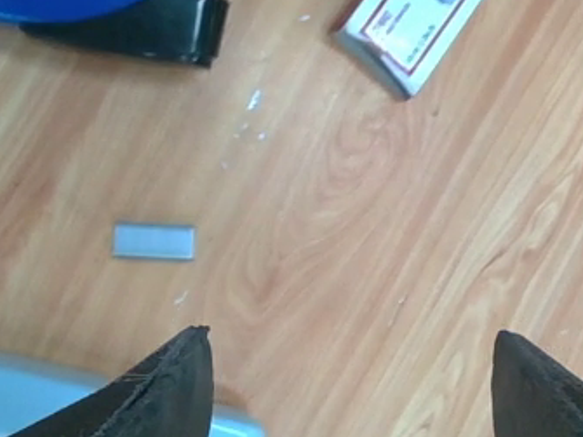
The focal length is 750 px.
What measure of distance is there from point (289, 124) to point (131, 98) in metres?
0.06

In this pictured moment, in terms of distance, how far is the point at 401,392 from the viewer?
1.020 ft

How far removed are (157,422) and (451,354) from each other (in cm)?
23.2

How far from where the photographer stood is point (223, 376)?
0.29 m

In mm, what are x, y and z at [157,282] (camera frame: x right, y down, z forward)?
(-49, 24, 284)

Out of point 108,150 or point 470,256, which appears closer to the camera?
point 108,150

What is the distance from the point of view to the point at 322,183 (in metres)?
0.30

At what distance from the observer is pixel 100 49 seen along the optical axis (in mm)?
253

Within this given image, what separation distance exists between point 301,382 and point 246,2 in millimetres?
148

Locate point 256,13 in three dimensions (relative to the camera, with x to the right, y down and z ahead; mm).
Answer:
(-12, -77, 291)

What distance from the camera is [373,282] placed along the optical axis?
307 millimetres

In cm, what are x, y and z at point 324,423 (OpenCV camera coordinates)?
(1.4, 8.4, 30.2)

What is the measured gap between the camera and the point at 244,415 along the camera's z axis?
0.957 ft

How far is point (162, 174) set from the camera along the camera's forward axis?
0.929 feet

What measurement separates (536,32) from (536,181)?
0.07m

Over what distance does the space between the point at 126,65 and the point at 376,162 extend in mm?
103

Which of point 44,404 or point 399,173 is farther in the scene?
point 399,173

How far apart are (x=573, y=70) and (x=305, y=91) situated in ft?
0.41

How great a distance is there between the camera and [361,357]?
30.6cm

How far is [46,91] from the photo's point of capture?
27.2cm

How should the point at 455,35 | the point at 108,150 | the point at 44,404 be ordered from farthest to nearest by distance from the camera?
1. the point at 455,35
2. the point at 108,150
3. the point at 44,404

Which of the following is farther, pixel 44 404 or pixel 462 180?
pixel 462 180

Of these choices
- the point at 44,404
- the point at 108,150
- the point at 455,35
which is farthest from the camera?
the point at 455,35
